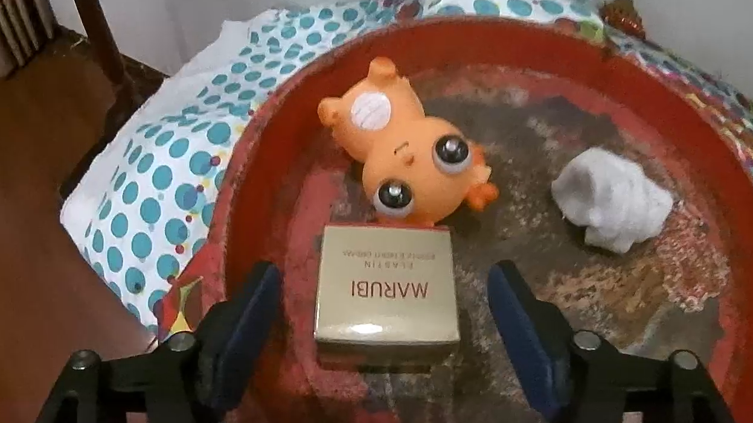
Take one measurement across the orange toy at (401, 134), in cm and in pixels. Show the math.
True size: about 7.4 cm
Edges: (366, 75), (448, 215)
Size in pixels = sqrt((448 - 366)^2 + (215 - 75)^2) = 162 px
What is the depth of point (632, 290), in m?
0.15
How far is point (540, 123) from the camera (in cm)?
22.7
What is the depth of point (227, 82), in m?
0.47
